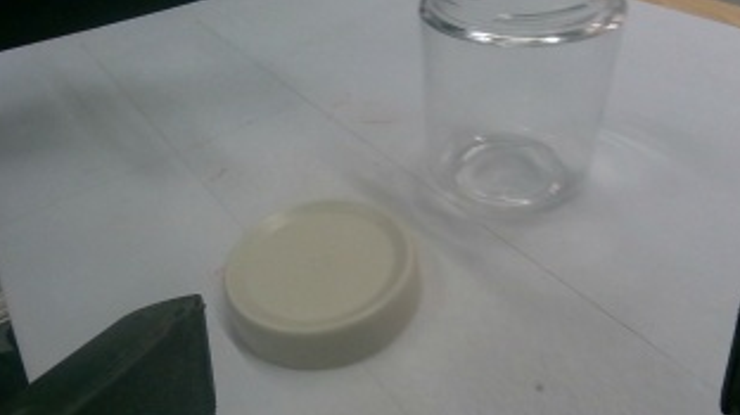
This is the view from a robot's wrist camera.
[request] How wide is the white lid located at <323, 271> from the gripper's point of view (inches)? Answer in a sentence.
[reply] To grasp the white lid located at <323, 271>, the gripper must open about 3.0 inches.
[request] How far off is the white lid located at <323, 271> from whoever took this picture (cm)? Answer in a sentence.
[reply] Measured from the camera, the white lid located at <323, 271> is 21.5 centimeters away.
